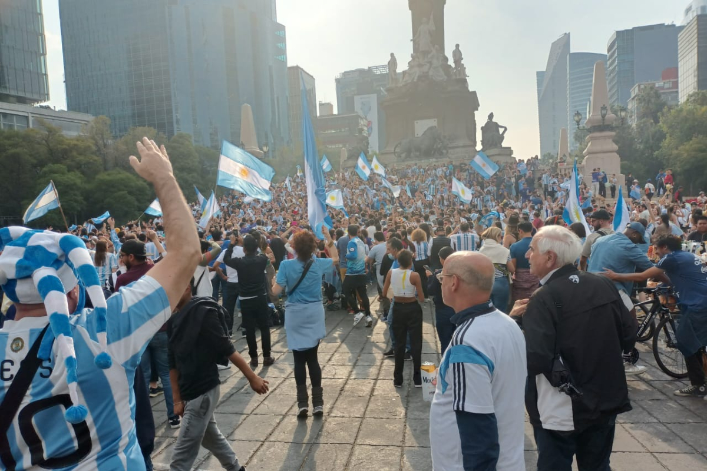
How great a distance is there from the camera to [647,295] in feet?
25.7

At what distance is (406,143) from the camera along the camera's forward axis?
43.0 meters

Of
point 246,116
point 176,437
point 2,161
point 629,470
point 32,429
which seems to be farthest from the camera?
point 246,116

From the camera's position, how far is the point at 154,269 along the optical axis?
1717 mm

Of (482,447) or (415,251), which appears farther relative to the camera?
(415,251)

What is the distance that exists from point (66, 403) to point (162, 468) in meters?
3.24

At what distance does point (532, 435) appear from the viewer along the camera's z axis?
4734 millimetres

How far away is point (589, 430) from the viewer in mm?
2953

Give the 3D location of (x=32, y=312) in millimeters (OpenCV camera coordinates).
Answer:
(-1013, 242, 1612)

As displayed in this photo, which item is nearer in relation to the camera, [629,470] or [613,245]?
[629,470]

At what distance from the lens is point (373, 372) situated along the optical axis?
667 centimetres

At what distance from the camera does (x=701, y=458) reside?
413 centimetres

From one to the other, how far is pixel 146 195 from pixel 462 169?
2283 cm

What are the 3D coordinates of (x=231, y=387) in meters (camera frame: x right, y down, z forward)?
(-1.52, 1.89, 6.36)

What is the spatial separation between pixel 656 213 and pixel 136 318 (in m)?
15.3

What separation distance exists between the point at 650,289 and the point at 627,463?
297cm

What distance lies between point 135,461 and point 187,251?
70 cm

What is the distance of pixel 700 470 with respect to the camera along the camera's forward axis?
3955mm

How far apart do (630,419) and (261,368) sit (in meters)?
4.52

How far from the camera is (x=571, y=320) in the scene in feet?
9.46

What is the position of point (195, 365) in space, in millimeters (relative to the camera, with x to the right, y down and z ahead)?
(-1175, 969, 3816)

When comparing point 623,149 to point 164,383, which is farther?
point 623,149

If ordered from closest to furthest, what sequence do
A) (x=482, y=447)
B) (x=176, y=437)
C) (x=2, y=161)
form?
(x=482, y=447), (x=176, y=437), (x=2, y=161)
